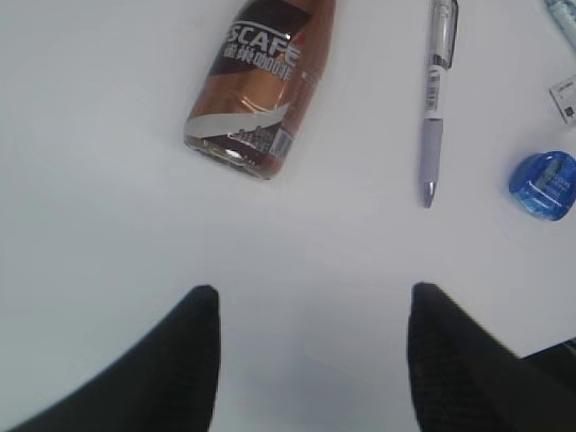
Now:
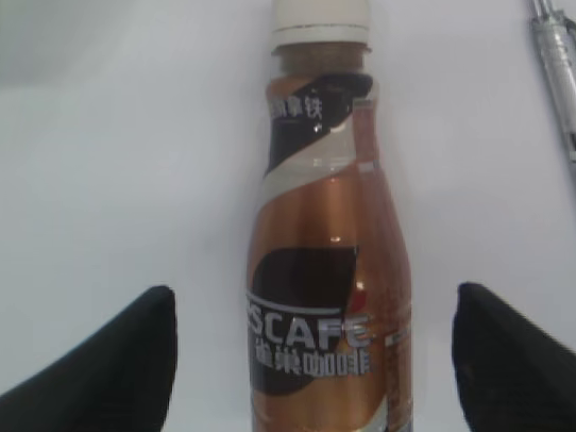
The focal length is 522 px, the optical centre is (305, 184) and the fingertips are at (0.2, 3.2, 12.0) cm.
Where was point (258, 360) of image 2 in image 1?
[224, 55]
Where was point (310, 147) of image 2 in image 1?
out of view
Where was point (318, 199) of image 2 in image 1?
out of view
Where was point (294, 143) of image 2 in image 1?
out of view
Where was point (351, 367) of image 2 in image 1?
[279, 72]
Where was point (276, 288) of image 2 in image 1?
[258, 15]
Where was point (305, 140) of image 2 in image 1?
out of view
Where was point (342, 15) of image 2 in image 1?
out of view
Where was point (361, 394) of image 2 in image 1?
[278, 90]
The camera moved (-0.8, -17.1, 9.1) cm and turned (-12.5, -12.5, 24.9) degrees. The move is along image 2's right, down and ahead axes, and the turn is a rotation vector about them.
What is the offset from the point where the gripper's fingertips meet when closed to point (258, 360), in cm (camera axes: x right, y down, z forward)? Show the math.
Match in image 1: (224, 55)
Lens distortion: small
Corrected for the turn = (224, 55) rotated by (12.5, 12.5, -24.9) degrees = (259, -42)
Disparity in y = -42 - 360 = -402 px
Pixels from centre = -42 - 184 = -226 px
Depth = (focal length * move down - pixels from centre * move ahead) / disparity = (522 * (-17.1) - (-226) * 9.1) / (-402) = (-8926.2 - (-2056.6)) / (-402) = -6869.6 / (-402) = 17.1 cm
Right of the camera = (x - centre x) * depth / focal length = (258 - 305) * 17.1 / 522 = -1.5 cm
Down from the camera = (y - centre y) * depth / focal length = (360 - 184) * 17.1 / 522 = 5.8 cm
Offset = (right, down, depth) - fingertips = (-1.5, 5.8, 17.1) - (0.2, 3.2, 12.0) = (-1.7, 2.6, 5.1) cm
Between the fingers? no
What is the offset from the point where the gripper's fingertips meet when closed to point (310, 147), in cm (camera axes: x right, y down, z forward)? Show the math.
Match in image 1: out of view, so can't triangulate
Depth: about 16.4 cm
Right of the camera = (x - centre x) * depth / focal length = (310 - 305) * 16.4 / 522 = 0.2 cm
Down from the camera = (y - centre y) * depth / focal length = (147 - 184) * 16.4 / 522 = -1.2 cm
Offset = (right, down, depth) - fingertips = (0.2, -1.2, 16.4) - (0.2, 3.2, 12.0) = (0.0, -4.4, 4.4) cm
Between the fingers? no
